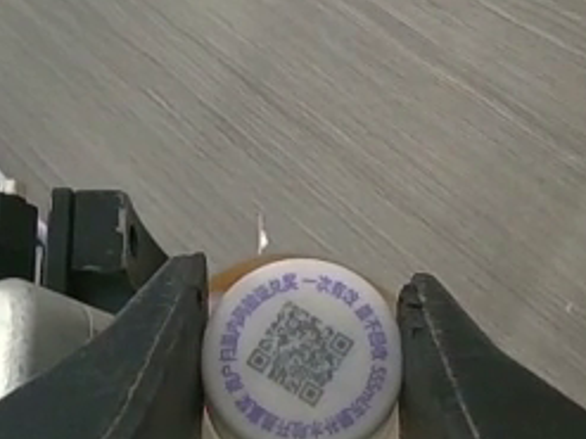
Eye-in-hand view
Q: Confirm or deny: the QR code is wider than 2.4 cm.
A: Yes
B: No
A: B
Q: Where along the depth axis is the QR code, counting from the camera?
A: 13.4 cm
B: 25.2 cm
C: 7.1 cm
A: A
